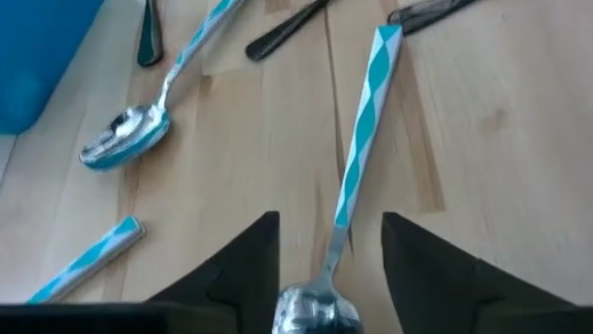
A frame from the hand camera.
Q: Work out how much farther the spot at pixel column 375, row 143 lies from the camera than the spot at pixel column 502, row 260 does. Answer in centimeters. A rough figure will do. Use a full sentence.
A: The difference in camera distance, the spot at pixel column 375, row 143 minus the spot at pixel column 502, row 260, is 4 cm.
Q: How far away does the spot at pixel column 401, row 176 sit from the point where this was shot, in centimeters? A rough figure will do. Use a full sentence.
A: Looking through the camera, the spot at pixel column 401, row 176 is about 18 cm away.
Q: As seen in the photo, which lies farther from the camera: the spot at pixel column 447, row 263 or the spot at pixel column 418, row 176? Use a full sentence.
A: Comparing the spot at pixel column 447, row 263 with the spot at pixel column 418, row 176, the object at greater depth is the spot at pixel column 418, row 176.
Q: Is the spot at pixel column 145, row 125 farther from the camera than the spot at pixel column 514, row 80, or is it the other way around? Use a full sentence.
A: Of the spot at pixel column 145, row 125 and the spot at pixel column 514, row 80, the camera is farther from the spot at pixel column 145, row 125.
